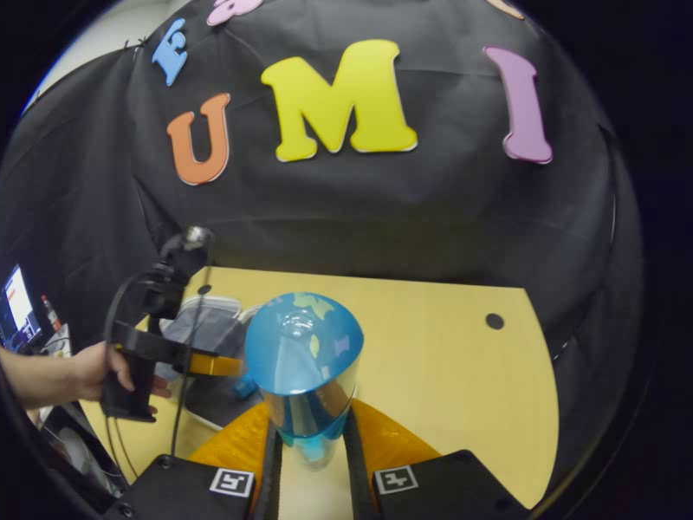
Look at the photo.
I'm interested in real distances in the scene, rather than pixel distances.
* **the point at <489, 385> to the point at <471, 159> straight line:** 55.7 cm
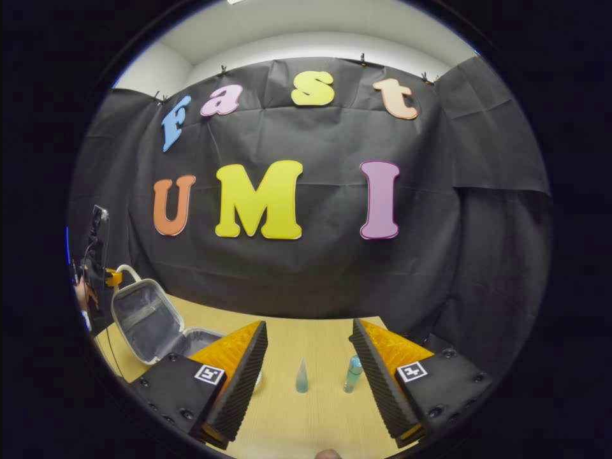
* **the point at <273, 377> to the point at <305, 169> straight line:** 79.2 cm
